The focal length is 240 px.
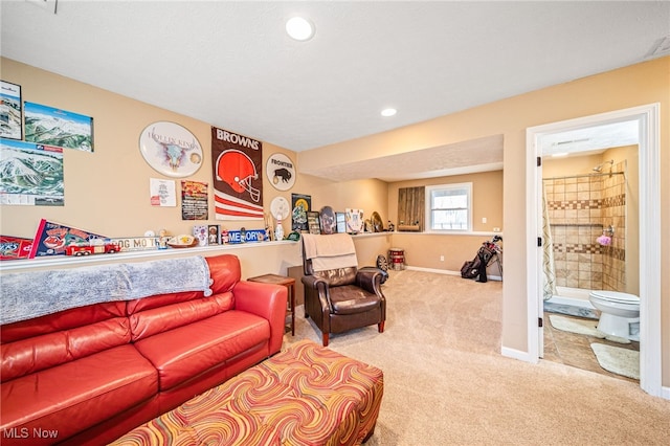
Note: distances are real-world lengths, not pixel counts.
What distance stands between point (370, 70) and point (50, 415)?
2573mm

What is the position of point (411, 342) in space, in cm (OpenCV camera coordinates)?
(79, 123, 245)

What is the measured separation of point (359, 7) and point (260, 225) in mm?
2549

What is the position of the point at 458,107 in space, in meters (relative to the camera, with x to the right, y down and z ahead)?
(1.20, -1.13, 2.31)

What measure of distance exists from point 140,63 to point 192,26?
2.05 feet

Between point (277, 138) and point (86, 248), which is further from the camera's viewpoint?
point (277, 138)

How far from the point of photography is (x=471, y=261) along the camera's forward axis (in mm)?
5219

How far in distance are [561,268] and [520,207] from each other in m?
2.81

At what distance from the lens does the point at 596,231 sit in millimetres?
3607

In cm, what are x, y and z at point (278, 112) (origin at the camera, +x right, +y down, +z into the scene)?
(-57, -112, 242)

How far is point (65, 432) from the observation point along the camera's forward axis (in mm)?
1059

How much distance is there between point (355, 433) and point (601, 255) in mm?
4654

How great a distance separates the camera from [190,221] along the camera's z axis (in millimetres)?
2525

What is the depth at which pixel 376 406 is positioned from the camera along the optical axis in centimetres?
129

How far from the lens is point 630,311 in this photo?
226 cm

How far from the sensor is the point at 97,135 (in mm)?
1957

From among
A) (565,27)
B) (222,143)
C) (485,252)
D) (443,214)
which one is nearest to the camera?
(565,27)

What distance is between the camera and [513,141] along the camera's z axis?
2.14 meters

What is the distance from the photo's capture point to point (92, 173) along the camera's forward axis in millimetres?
1931

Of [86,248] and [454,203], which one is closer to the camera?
[86,248]

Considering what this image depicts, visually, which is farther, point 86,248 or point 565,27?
point 86,248

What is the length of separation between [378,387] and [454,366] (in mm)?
1117

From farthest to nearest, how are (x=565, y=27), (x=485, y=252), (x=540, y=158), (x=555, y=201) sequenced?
1. (x=485, y=252)
2. (x=555, y=201)
3. (x=540, y=158)
4. (x=565, y=27)
